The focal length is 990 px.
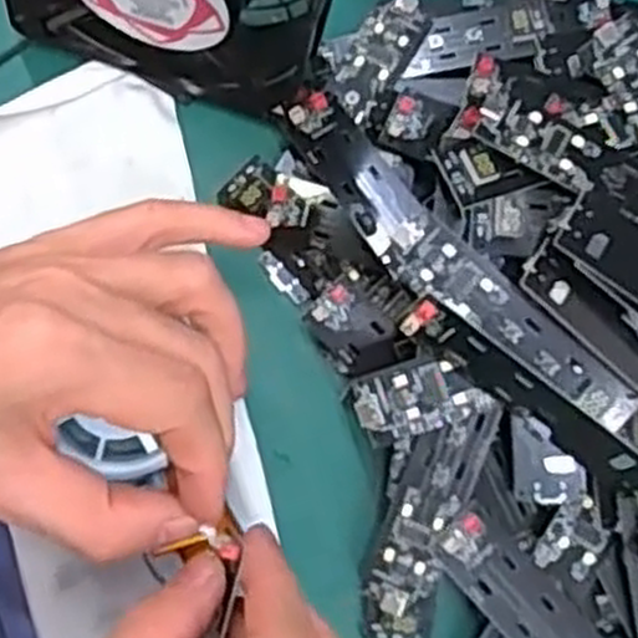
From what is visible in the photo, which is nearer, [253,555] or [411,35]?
[253,555]

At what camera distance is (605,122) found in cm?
34.9

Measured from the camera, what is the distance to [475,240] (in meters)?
0.33

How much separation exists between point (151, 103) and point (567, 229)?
170 millimetres

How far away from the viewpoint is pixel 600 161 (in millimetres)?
336

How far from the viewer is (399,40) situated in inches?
15.35

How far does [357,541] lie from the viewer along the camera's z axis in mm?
369

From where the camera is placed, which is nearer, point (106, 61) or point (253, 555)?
point (253, 555)

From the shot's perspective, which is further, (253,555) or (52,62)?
(52,62)

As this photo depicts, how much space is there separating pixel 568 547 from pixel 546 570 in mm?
11

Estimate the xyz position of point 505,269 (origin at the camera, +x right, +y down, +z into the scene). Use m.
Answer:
(0.060, -0.017, 0.332)

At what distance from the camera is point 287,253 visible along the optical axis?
0.38 metres

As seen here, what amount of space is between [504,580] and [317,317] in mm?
107

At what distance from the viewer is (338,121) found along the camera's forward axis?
0.37m

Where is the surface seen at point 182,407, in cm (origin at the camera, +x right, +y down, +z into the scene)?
(-3.8, 2.4, 27.9)

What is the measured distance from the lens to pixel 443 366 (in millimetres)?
338

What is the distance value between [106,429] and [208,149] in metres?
0.13

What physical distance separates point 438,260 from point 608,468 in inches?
3.27

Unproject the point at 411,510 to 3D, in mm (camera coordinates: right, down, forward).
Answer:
(30, 64, 357)

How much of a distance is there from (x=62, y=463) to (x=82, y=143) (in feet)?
0.47

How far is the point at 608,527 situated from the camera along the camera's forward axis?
0.36m
